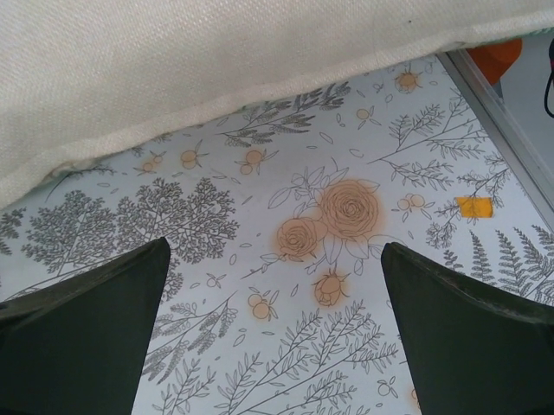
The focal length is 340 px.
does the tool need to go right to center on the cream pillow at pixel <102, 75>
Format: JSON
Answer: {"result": false}
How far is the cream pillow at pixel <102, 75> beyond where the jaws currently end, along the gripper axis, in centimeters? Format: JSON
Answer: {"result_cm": 6.4}
